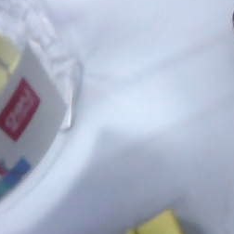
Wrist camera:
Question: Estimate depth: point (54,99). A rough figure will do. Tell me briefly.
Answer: Point (54,99) sits 127 millimetres from the camera.

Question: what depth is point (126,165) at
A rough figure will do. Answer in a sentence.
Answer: Seen from the camera, point (126,165) lies at a depth of 136 millimetres.

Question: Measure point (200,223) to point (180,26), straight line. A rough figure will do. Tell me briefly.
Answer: Point (200,223) and point (180,26) are 72 millimetres apart.

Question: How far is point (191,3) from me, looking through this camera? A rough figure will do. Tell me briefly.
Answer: The depth of point (191,3) is 158 millimetres.

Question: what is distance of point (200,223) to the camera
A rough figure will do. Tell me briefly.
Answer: Point (200,223) has a depth from the camera of 124 millimetres.

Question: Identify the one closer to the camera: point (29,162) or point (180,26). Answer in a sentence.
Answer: Looking at point (29,162) and point (180,26), the camera sits closer to point (29,162).

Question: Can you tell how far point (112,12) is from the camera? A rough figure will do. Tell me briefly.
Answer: From the lens, point (112,12) is about 162 millimetres away.

